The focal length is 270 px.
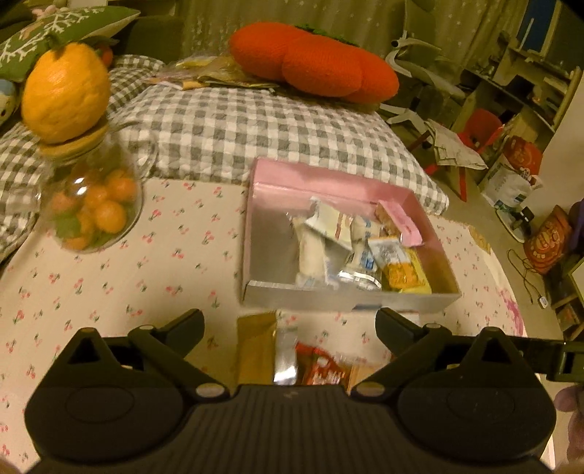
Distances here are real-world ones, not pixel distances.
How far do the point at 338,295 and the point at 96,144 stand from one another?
0.276 meters

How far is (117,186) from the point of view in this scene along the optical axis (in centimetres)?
25.5

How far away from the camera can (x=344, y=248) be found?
12.16 inches

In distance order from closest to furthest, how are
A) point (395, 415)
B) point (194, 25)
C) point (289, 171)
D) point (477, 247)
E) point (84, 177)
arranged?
1. point (395, 415)
2. point (84, 177)
3. point (289, 171)
4. point (477, 247)
5. point (194, 25)

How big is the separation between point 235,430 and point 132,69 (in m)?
0.755

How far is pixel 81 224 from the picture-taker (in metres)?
0.226

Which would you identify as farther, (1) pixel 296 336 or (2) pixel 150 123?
(2) pixel 150 123

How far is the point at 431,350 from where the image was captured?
2.90 inches

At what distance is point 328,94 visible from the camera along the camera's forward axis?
426 mm

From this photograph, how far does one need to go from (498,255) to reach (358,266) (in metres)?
1.182

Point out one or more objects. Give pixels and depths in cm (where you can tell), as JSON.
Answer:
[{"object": "pink box", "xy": [339, 300], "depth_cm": 24.9}, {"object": "grey checked cushion", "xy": [255, 124], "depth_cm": 35.9}, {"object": "red packet", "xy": [321, 368], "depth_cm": 20.6}, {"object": "large orange", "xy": [65, 90]}, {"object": "gold packet", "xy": [255, 350], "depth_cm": 21.7}, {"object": "orange pumpkin pillow", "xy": [313, 61], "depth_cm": 36.6}]

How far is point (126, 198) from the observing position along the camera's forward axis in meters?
0.265

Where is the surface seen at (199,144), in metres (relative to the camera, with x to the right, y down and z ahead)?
(-0.119, -0.138, 0.330)

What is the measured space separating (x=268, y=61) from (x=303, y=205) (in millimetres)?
266

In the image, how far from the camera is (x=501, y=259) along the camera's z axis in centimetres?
101.3

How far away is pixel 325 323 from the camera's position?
261mm

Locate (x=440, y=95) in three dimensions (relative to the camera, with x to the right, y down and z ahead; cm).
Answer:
(117.6, -118.5, 163.0)

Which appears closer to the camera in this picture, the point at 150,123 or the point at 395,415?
the point at 395,415
